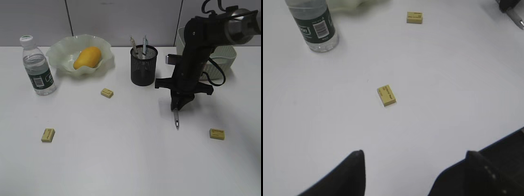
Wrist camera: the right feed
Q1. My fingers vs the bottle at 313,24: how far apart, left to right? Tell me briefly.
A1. 16.0 cm to the left, approximately.

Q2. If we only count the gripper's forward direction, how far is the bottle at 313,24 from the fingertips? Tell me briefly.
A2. The bottle at 313,24: 30.4 cm.

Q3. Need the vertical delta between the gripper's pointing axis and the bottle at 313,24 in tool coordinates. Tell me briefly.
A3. 5.9 cm up.

